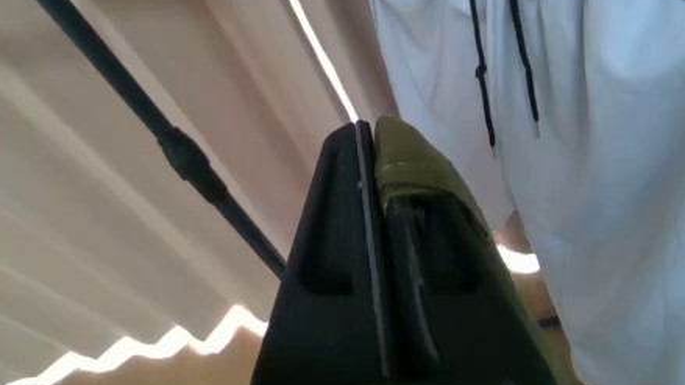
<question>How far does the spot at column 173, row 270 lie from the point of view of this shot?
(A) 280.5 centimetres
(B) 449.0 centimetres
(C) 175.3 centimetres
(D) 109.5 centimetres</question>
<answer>(D)</answer>
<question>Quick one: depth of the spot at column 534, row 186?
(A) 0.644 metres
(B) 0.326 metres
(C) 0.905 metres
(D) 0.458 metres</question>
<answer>(D)</answer>
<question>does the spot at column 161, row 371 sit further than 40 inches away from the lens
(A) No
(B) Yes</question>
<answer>(B)</answer>
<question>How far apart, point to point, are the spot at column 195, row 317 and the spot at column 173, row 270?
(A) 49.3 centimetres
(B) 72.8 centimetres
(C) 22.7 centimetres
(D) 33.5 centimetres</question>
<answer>(C)</answer>
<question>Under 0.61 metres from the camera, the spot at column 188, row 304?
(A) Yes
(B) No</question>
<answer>(B)</answer>
